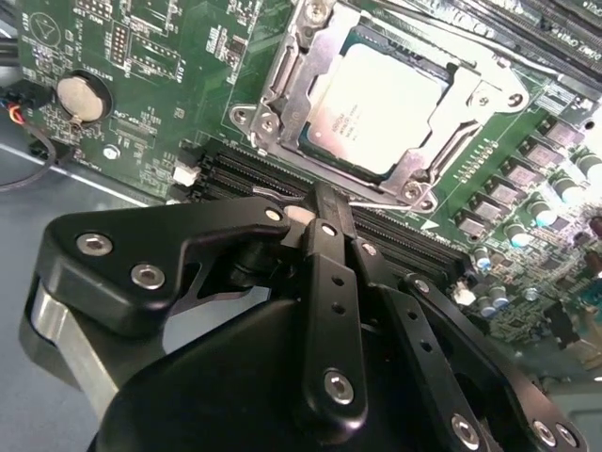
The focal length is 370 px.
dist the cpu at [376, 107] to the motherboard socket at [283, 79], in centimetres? 3.8
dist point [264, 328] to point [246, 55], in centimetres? 11.3
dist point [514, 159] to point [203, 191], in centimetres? 14.0
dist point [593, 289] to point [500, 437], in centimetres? 15.5
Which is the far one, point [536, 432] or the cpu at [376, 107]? cpu at [376, 107]
